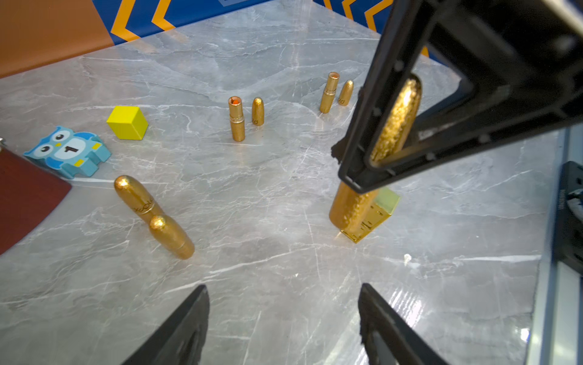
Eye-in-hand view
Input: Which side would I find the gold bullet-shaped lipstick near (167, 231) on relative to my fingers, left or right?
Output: left
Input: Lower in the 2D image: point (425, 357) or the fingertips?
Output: point (425, 357)
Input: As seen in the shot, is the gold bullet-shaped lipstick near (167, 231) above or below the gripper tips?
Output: above
